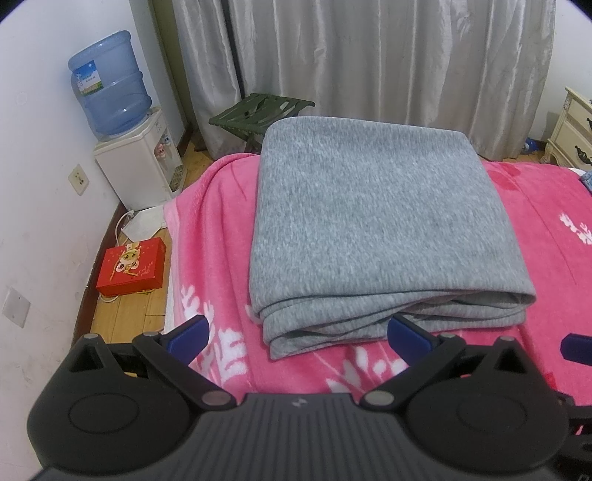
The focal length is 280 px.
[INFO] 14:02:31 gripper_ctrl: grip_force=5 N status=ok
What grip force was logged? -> The logged grip force was 5 N.
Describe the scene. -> A folded grey cloth lies on a pink blanket with white leaf-like patterns, with a black gripper in the foreground. Behind it are silvery curtains and a green folding stool. A water dispenser and a red box stand on the left, and part of a cream chest of drawers shows on the right.
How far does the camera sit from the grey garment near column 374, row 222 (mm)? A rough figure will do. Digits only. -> 190
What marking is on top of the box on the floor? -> A gold cartoon animal figure
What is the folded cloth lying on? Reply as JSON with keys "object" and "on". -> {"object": "folded cloth", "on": "pink blanket"}
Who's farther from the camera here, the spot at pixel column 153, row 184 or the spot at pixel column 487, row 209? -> spot at pixel column 153, row 184
